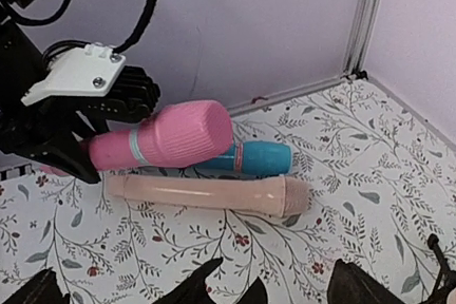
After rotating the picture a whole turn, is the blue microphone at 261,158 on the right or left of the pink microphone at 170,137?
Right.
If things can only be pushed rightward in the camera's view, which of the pink microphone at 170,137 or the blue microphone at 261,158 should be pushed to widen the gap between them?
The blue microphone.
